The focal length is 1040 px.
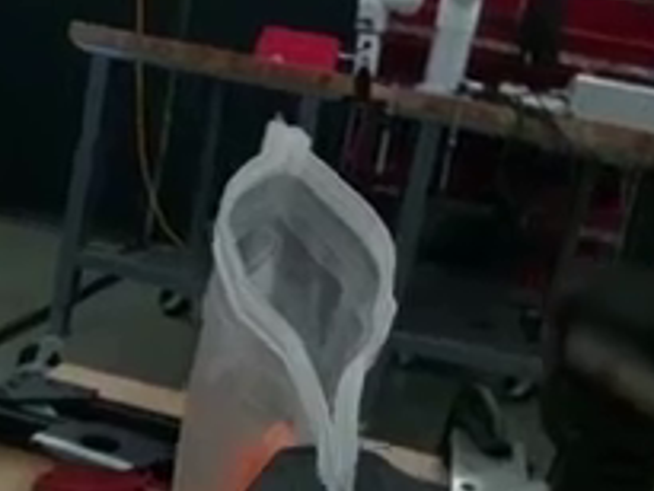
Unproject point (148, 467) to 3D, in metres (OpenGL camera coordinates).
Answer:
(-0.097, -0.120, -0.548)

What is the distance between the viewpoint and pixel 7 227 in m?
4.530

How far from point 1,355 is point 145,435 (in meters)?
2.480

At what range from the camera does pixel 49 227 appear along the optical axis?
4496mm

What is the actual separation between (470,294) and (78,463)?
2901mm

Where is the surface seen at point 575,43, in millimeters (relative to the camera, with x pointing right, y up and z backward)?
(844, 689, -3675)

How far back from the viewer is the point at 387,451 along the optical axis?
0.753m

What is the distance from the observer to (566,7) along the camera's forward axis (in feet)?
12.099

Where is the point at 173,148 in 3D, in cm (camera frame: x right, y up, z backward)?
(-55.5, 34.5, -370.5)

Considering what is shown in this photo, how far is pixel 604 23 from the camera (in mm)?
3695

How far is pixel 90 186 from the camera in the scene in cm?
279.0

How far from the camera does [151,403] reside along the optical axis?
0.715 metres

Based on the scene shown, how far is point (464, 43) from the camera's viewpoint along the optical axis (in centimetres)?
257.4

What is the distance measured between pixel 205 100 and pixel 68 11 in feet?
3.563

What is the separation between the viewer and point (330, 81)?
8.737ft
